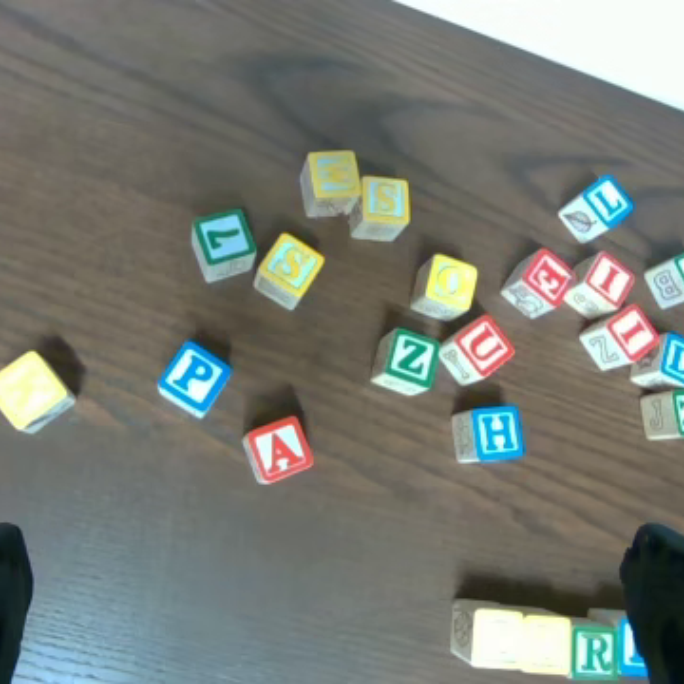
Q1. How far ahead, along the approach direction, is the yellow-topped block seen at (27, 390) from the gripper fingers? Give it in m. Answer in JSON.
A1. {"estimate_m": 0.202}

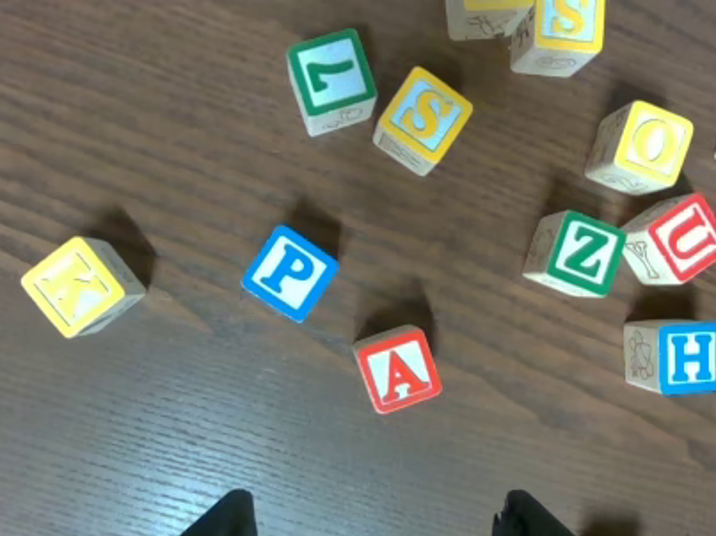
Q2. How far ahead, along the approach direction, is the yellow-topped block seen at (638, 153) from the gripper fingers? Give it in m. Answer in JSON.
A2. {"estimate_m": 0.183}

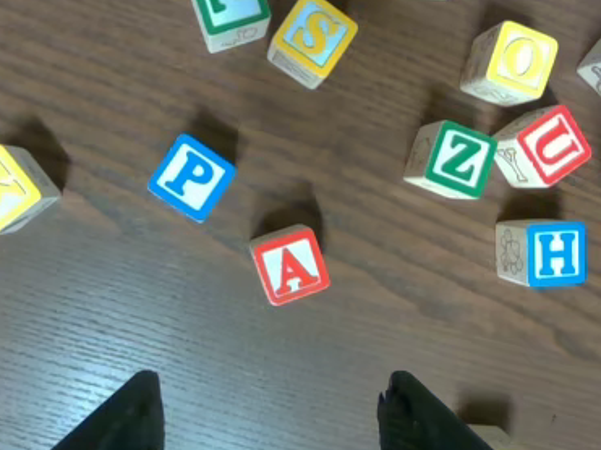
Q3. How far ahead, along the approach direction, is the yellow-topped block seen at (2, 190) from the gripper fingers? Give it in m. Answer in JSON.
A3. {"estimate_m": 0.139}

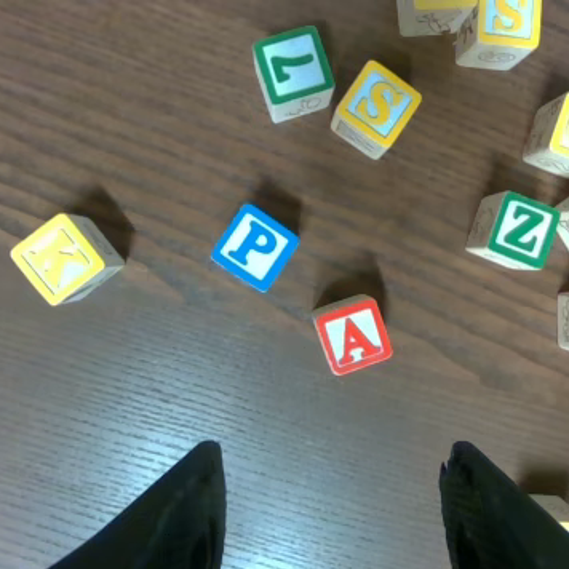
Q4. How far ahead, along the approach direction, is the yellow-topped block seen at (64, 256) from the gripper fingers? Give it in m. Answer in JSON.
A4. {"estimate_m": 0.138}

